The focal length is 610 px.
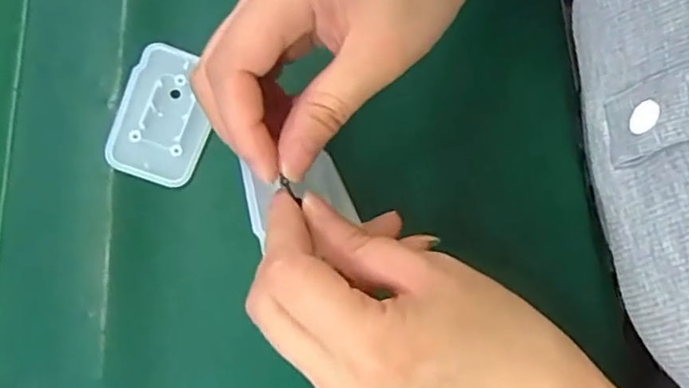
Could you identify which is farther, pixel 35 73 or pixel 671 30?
pixel 35 73

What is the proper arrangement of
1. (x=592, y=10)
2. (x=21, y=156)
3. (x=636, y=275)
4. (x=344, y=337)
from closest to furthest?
1. (x=344, y=337)
2. (x=636, y=275)
3. (x=592, y=10)
4. (x=21, y=156)

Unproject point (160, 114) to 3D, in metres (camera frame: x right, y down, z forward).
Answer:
(-0.092, -0.040, 0.302)

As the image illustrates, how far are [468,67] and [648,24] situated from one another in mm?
121

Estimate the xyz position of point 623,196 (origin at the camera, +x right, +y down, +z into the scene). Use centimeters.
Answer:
(9.7, 0.1, 21.2)

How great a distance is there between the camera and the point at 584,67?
234 mm

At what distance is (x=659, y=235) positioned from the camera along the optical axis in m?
0.199

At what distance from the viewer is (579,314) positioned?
29.5cm

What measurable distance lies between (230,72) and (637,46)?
14.0 cm

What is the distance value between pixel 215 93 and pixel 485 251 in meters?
0.169

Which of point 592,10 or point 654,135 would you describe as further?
point 592,10

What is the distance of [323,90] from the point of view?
228mm

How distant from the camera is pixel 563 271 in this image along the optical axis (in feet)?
0.999

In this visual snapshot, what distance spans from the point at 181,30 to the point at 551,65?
0.196m

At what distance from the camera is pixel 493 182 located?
32.1cm

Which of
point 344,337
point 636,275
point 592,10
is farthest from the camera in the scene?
point 592,10

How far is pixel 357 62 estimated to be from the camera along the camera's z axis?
0.227 m

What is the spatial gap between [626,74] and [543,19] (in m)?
0.110

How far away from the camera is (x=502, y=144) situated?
1.056 ft

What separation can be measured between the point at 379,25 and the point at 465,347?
0.117 m

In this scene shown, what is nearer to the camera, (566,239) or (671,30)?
(671,30)

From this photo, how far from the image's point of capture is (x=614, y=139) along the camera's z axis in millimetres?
216

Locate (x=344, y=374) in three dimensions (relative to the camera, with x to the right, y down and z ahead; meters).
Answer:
(0.000, 0.057, 0.192)
